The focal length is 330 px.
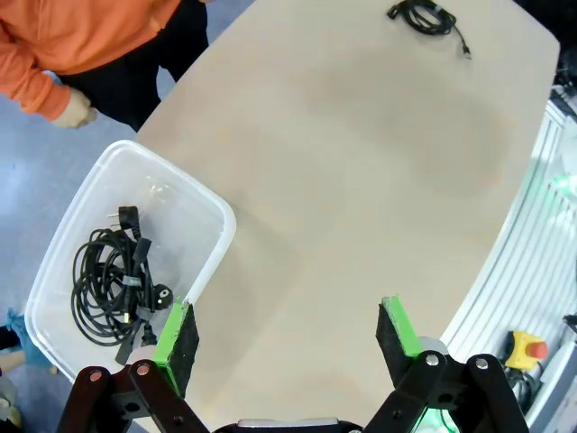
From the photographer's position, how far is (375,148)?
0.49m

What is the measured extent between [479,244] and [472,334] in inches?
9.87

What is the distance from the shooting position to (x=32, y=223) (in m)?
1.41

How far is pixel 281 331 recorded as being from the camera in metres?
0.47

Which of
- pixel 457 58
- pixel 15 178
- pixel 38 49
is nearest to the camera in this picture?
pixel 38 49

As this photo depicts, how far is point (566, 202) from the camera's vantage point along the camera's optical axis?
623 millimetres

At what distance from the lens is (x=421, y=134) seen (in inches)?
19.43

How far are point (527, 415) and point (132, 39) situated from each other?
1206mm

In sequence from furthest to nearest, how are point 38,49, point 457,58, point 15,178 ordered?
point 15,178, point 457,58, point 38,49

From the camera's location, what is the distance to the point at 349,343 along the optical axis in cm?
46.1

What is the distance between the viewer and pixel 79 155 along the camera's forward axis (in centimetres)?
144.5

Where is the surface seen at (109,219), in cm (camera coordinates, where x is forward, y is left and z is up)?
(44.7, 27.0, 0.4)

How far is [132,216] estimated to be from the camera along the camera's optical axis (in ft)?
1.45

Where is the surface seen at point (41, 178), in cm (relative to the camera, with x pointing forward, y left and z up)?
(143.2, 135.2, 24.2)

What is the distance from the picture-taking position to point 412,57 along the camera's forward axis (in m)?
0.51

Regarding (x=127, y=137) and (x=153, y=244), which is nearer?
(x=153, y=244)

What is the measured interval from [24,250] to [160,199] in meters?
1.56

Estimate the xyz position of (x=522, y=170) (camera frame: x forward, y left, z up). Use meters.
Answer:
(0.484, -0.429, 0.095)

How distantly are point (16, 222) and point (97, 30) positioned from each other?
159.0 centimetres

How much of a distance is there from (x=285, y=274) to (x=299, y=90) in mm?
294

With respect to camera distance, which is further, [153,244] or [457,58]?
[457,58]

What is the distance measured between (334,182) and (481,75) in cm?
37.6

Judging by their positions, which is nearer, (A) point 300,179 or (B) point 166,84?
(A) point 300,179
